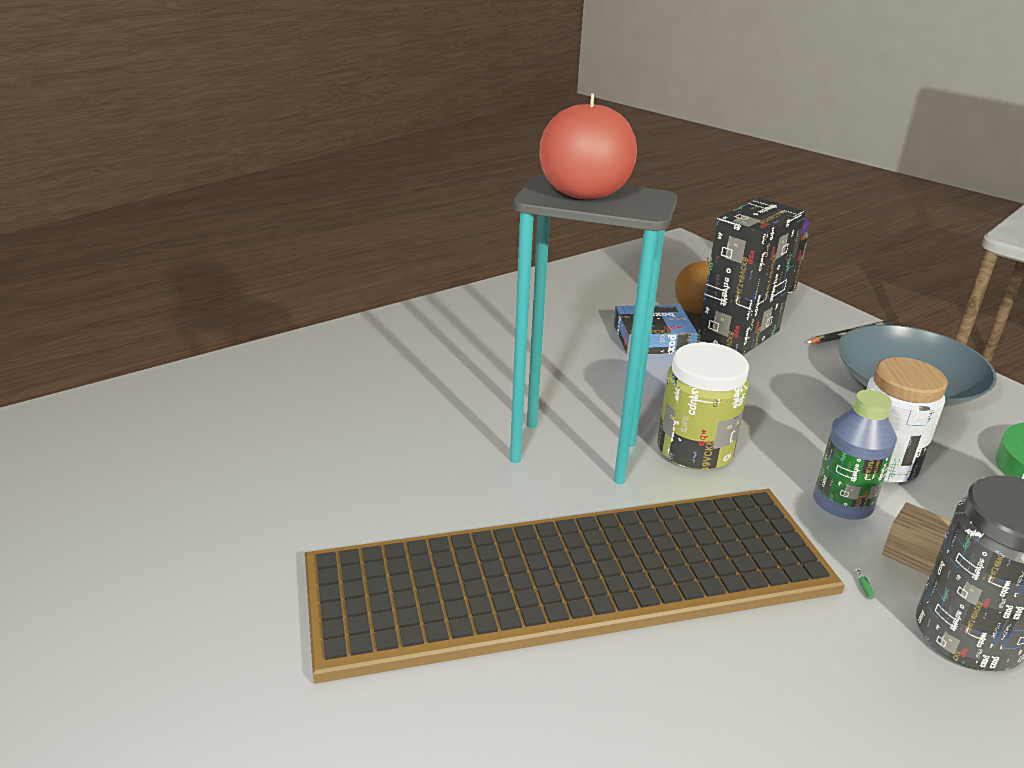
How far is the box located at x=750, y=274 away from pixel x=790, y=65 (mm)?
3375
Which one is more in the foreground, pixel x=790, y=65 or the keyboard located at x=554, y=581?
keyboard located at x=554, y=581
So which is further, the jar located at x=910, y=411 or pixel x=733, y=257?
pixel x=733, y=257
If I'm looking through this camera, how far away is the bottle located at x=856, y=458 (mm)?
782
